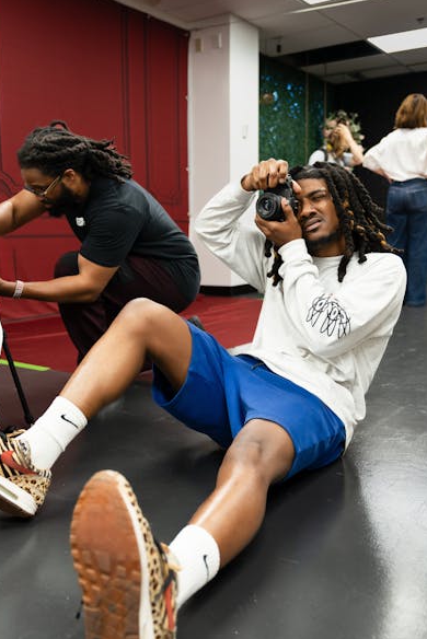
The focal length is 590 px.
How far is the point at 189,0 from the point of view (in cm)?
498

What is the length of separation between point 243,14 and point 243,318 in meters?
3.08

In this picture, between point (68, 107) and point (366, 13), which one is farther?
point (366, 13)

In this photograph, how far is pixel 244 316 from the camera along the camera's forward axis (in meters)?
4.23

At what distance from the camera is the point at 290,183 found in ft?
4.82

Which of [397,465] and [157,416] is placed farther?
[157,416]

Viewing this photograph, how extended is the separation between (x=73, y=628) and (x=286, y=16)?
5716mm

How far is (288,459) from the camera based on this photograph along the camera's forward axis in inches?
47.0

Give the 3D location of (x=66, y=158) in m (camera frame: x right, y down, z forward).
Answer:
(-0.51, -0.55, 2.01)

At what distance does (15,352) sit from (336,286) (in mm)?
2049

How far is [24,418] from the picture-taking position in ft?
6.35

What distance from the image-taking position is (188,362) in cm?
131

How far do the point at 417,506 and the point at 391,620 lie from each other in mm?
444

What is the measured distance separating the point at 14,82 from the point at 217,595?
158 inches

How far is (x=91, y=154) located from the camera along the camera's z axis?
207 cm

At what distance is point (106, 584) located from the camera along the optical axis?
0.71m

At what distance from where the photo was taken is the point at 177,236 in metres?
2.37

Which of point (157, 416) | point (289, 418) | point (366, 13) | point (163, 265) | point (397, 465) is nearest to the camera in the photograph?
point (289, 418)

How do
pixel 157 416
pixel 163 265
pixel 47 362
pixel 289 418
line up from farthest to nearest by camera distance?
1. pixel 47 362
2. pixel 163 265
3. pixel 157 416
4. pixel 289 418

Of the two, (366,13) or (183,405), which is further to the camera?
(366,13)

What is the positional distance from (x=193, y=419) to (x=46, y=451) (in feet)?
1.17

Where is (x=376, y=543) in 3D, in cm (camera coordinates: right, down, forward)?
(32, 44, 116)

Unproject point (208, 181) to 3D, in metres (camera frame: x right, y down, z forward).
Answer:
(-0.05, -1.36, 5.77)
